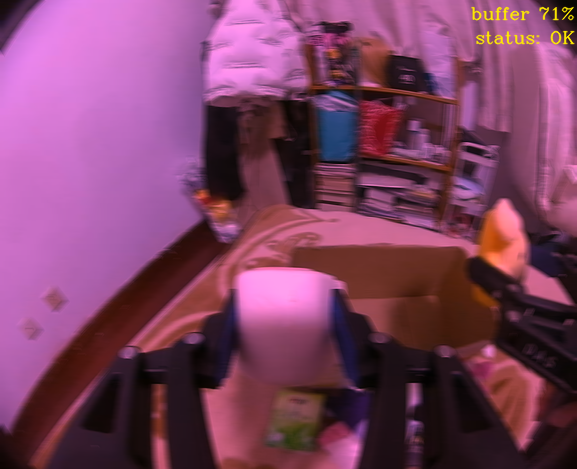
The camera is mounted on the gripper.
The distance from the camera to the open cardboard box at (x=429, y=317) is 28.5 centimeters.
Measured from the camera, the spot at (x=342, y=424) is 16.4 centimeters away.
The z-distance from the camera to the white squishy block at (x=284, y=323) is 8.8 centimeters.
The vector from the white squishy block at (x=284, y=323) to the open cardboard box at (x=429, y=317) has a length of 30.9 centimeters.
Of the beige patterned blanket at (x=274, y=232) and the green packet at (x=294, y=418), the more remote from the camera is the beige patterned blanket.
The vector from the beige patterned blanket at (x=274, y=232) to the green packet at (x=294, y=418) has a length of 40.8 centimeters.
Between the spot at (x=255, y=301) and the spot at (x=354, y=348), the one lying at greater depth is the spot at (x=255, y=301).
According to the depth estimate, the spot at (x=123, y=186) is 79.2 centimeters from the camera.
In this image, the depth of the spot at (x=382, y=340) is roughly 7.1 centimeters.
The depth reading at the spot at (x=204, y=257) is 121.3 centimeters.
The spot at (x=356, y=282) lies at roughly 30.6 centimeters from the camera.
